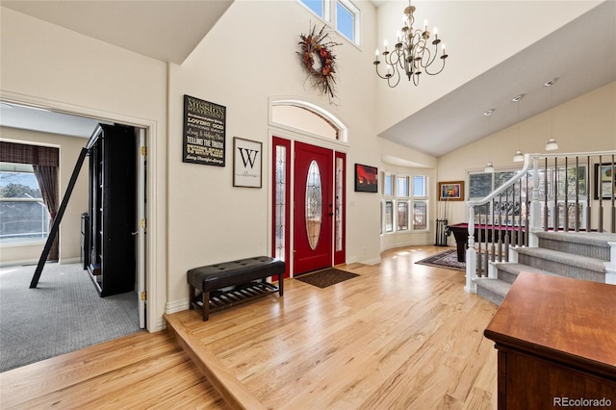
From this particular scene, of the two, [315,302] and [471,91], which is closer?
[315,302]

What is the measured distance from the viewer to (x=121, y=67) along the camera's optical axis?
236 centimetres

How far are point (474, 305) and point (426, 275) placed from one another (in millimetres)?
1321

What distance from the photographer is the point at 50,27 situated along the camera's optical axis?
2029 mm

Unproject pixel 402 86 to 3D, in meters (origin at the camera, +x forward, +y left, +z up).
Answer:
(5.10, -1.82, 2.28)

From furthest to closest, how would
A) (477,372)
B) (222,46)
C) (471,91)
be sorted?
(471,91), (222,46), (477,372)

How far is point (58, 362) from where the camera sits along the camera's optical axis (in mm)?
2051

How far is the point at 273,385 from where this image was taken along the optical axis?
1.71m

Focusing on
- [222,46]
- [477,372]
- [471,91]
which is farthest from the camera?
[471,91]

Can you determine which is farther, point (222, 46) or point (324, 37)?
point (324, 37)

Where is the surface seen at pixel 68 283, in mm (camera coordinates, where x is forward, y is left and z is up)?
(3986, 3589, -1177)

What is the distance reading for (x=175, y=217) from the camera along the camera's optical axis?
2.71 metres

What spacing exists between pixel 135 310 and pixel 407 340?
9.57 feet

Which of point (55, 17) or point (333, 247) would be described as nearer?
point (55, 17)

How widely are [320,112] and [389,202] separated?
396 cm

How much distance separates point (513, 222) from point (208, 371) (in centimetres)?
378

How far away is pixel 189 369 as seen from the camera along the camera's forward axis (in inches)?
79.1

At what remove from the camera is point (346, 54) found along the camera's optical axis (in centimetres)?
479

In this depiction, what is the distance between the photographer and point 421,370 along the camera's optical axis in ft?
6.08

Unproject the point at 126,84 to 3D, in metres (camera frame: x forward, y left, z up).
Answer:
(2.39, 1.63, 1.09)

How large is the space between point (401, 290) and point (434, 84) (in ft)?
11.8

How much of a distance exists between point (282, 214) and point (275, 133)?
3.75ft

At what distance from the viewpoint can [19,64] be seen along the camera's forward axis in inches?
75.7
